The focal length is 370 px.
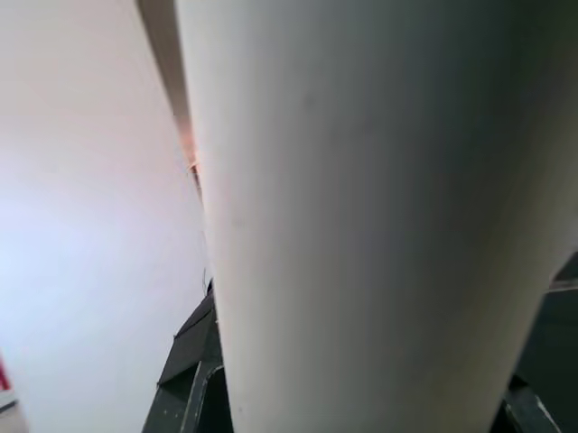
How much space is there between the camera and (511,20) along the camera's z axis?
0.136 feet

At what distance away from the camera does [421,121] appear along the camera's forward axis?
0.045 meters

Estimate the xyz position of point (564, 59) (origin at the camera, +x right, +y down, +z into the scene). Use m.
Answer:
(0.032, -0.018, 0.044)

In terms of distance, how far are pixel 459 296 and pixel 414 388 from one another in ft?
0.064

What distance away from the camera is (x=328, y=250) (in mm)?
53

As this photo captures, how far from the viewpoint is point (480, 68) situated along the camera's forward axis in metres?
0.043

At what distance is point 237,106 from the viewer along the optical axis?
52mm

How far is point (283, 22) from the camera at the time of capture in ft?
0.148

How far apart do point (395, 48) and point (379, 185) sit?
1.7cm

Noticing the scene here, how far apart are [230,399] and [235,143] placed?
0.048 meters

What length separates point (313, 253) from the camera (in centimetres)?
5.4

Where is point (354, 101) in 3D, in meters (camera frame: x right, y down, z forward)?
(0.008, -0.014, 0.046)

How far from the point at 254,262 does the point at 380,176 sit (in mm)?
25

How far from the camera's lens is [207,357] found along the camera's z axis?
0.069 m

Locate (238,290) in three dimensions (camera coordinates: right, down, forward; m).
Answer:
(-0.009, 0.014, 0.063)

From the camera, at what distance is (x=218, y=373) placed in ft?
0.221
